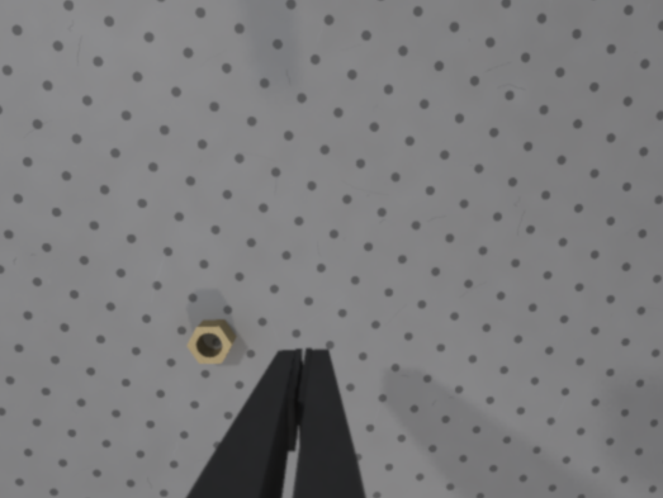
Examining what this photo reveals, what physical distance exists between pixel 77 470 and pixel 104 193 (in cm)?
15.3

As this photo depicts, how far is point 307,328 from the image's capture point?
0.201 meters

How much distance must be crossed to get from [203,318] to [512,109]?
0.616ft

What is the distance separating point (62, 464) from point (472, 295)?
0.783 feet

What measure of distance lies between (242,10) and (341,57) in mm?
50

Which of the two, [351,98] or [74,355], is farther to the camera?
[74,355]

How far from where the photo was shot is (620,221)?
0.191m

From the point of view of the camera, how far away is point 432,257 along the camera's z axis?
195 millimetres

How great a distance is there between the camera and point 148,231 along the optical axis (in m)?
0.193

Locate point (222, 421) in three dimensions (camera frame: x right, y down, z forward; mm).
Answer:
(-58, 93, 211)

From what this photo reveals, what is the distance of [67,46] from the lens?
0.178m

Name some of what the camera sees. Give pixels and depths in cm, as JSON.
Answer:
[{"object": "nut", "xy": [207, 351], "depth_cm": 19.9}]

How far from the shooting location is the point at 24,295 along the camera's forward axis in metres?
0.199

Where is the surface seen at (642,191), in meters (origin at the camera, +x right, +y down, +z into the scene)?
(0.159, -0.029, 0.188)

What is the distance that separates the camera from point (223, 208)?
191 millimetres

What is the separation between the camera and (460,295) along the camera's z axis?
7.80 inches
